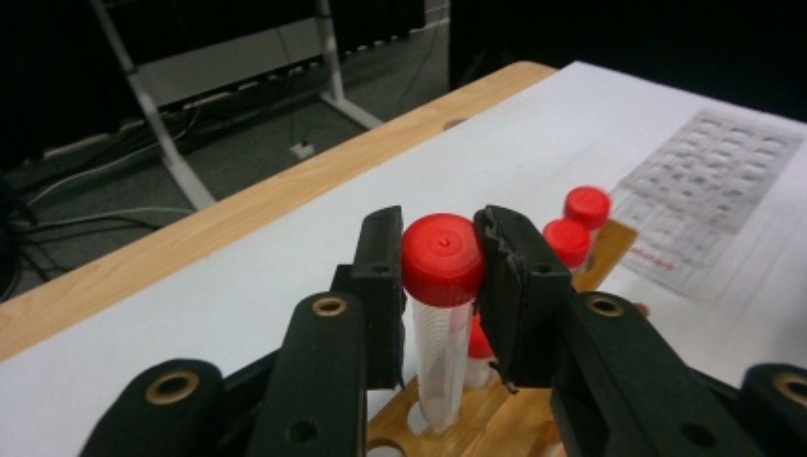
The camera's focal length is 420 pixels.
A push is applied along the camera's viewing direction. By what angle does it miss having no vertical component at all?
43°.
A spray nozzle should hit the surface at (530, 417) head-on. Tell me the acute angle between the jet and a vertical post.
2°.
